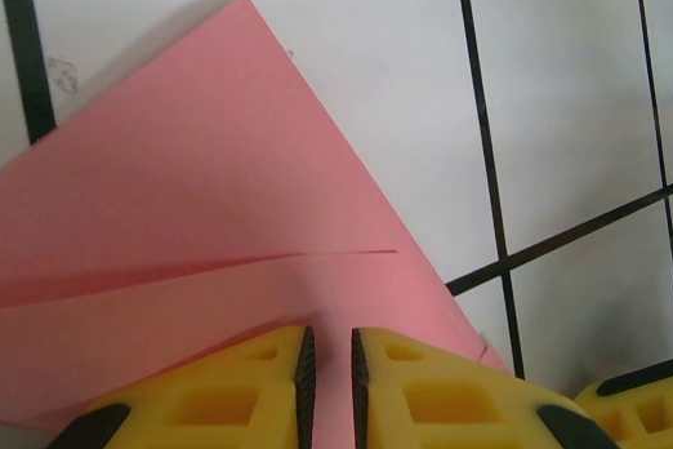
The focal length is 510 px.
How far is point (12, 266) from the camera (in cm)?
7.0
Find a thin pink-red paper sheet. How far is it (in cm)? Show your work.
Pixel: (200, 213)
Endpoints: (21, 425), (372, 180)
Size in the image = √((372 - 21)² + (425 - 180)²) = 428 px
Real size ≈ 7.2 cm
Distance = focal length · real size / size in the image = 510 · 7.2 / 428 = 8.6 cm
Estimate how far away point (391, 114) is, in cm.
11.3
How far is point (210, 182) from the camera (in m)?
0.088
